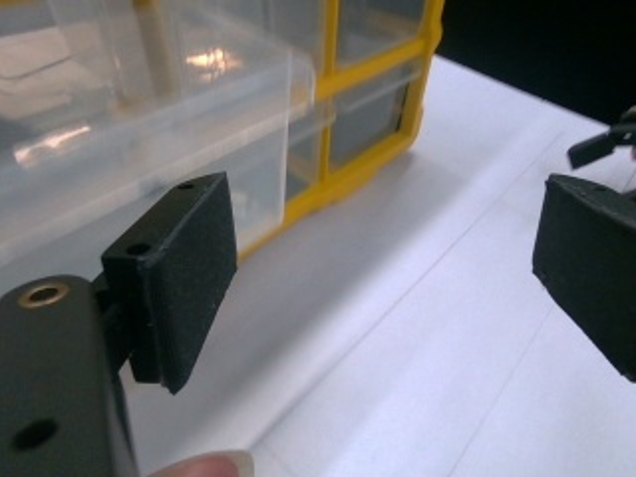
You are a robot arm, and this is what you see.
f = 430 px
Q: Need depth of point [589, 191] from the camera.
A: 9 cm
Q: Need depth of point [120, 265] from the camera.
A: 8 cm
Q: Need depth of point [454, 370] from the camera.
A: 28 cm
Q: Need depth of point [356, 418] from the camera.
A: 26 cm
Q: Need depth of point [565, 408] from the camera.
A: 26 cm
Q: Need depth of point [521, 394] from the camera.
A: 27 cm
